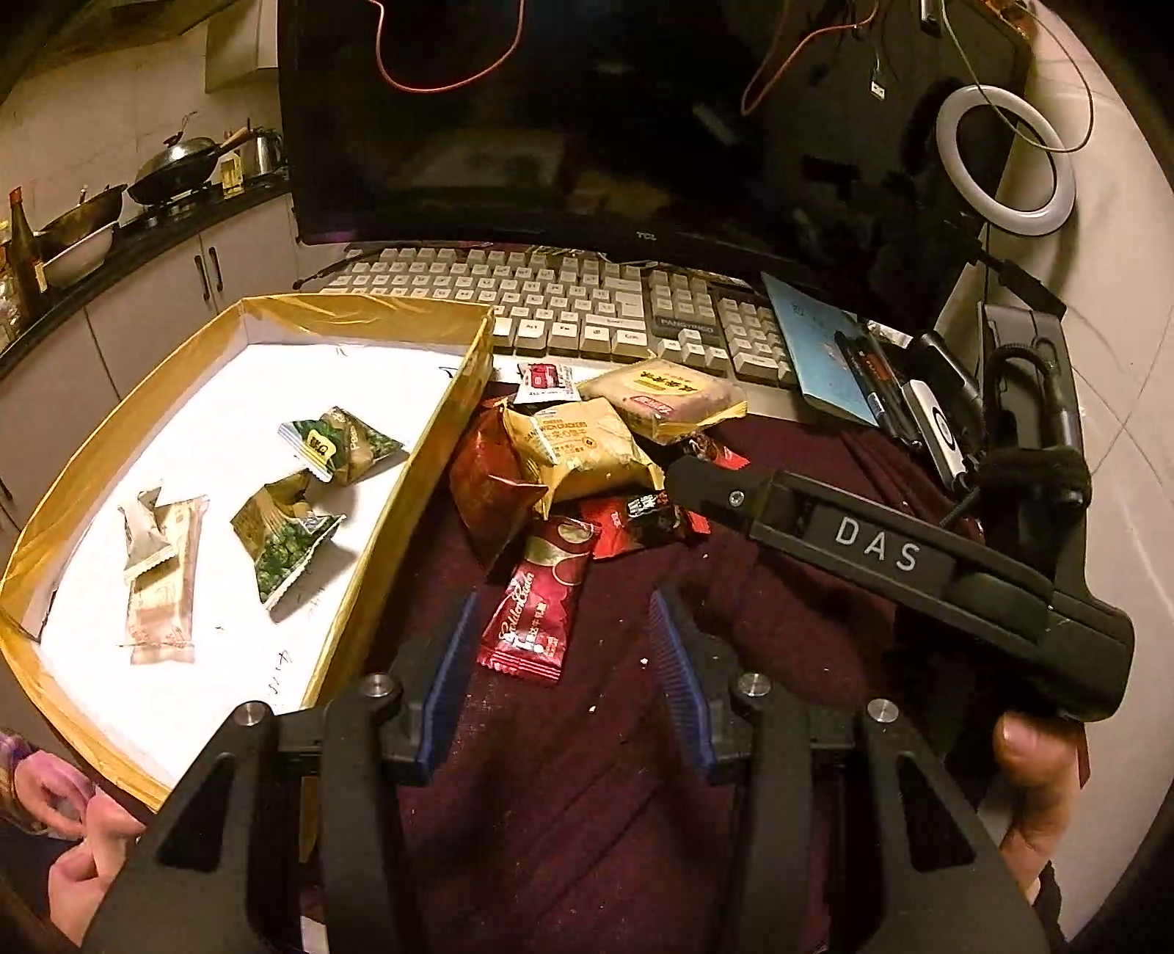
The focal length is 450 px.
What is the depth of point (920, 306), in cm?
36.3
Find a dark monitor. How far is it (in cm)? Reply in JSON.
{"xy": [609, 137], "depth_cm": 30.3}
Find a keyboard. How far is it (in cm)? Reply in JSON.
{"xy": [569, 306], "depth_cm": 34.5}
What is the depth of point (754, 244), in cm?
36.4
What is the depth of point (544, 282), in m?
0.36
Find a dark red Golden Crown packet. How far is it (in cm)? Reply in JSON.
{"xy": [523, 641], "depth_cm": 17.1}
